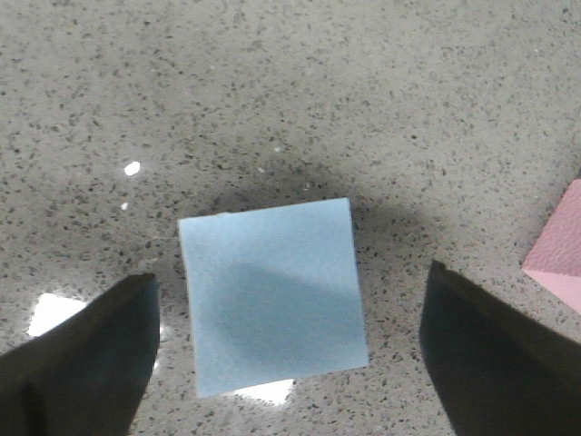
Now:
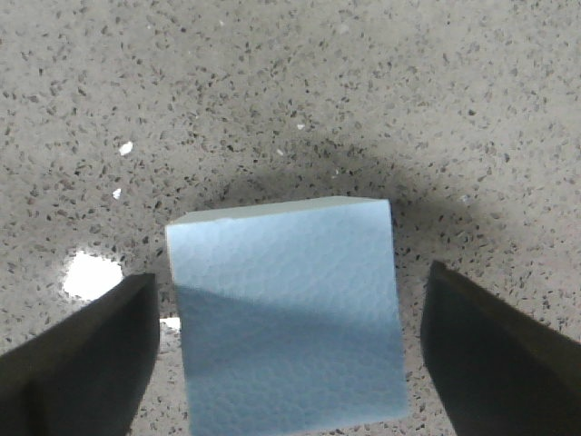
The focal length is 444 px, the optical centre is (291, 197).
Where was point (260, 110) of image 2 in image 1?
[245, 136]
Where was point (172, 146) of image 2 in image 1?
[171, 166]
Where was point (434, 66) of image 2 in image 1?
[383, 100]
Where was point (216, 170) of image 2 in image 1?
[208, 185]
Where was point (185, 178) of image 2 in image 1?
[182, 192]
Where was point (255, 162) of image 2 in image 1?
[240, 178]
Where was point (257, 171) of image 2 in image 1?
[242, 185]
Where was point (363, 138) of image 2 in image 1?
[329, 158]
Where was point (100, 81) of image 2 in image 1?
[111, 113]
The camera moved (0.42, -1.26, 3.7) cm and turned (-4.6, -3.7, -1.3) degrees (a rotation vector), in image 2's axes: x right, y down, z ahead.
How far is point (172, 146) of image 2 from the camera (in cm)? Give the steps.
Match in image 1: (171, 166)
Lens distortion: small
Corrected for the turn = (171, 166) rotated by (4.6, 3.7, 1.3) degrees = (201, 128)
Parallax in x = 201 - 172 = 29 px
Pixels from centre = 201 - 291 = -90 px
Depth = (focal length * move right - pixels from centre * move ahead) / parallax = (444 * 0.42 - (-90) * 3.7) / 29 = (186.48 - (-333)) / 29 = 519.48 / 29 = 17.9 cm
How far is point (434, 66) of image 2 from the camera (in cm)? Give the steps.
Match in image 1: (383, 100)
Lens distortion: small
Corrected for the turn = (383, 100) rotated by (4.6, 3.7, 1.3) degrees = (418, 63)
Parallax in x = 418 - 434 = -16 px
Pixels from centre = 418 - 291 = 127 px
Depth = (focal length * move right - pixels from centre * move ahead) / parallax = (444 * 0.42 - 127 * 3.7) / (-16) = (186.48 - 469.9) / (-16) = -283.42 / (-16) = 17.7 cm
